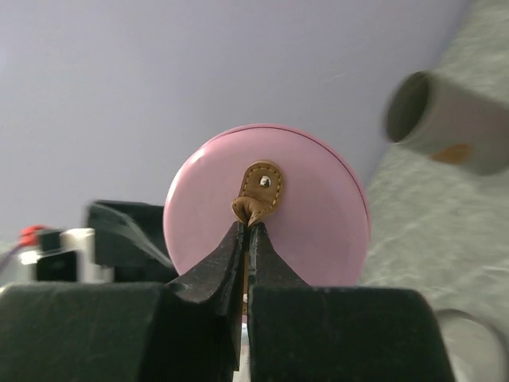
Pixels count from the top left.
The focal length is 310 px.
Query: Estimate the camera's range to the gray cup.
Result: Relative to the camera, the gray cup sits at a depth of 37.7 centimeters.
